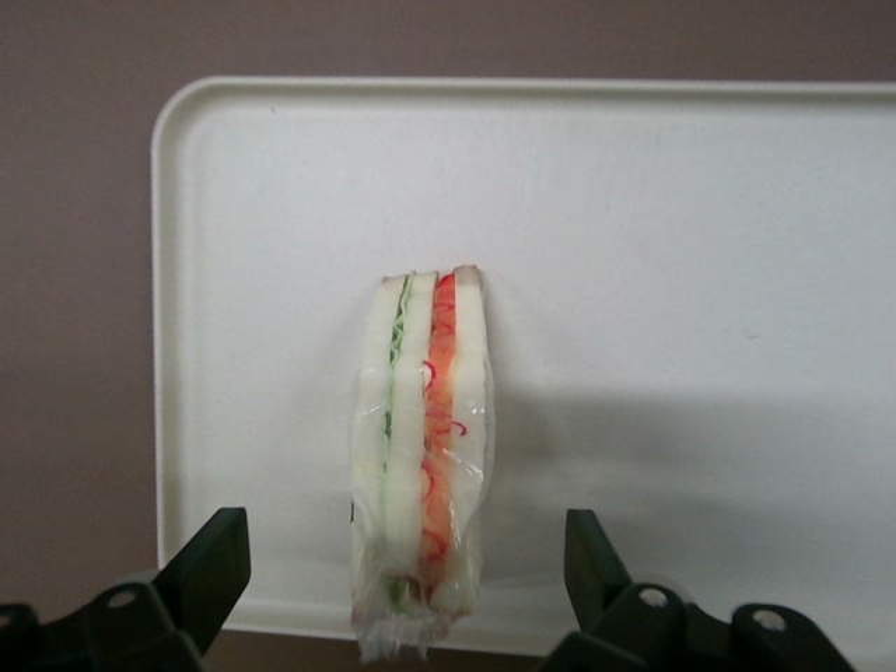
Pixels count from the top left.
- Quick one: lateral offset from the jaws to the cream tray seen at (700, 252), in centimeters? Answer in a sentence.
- Laterally, the cream tray seen at (700, 252) lies away from the gripper tips by 12.5 centimeters right.
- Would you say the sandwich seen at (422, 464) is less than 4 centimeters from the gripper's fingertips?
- yes
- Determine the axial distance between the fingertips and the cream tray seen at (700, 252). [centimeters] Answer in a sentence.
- Measured along the approach axis, the fingertips are short of the cream tray seen at (700, 252) by 9.5 centimeters.
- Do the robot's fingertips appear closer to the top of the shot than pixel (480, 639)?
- Yes.
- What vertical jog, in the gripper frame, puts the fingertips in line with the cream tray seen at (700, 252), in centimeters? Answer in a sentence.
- The TCP, moving up or down in gripper coordinates to center on the cream tray seen at (700, 252), needs to go 7.9 centimeters up.
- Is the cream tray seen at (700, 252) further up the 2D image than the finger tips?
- Yes.
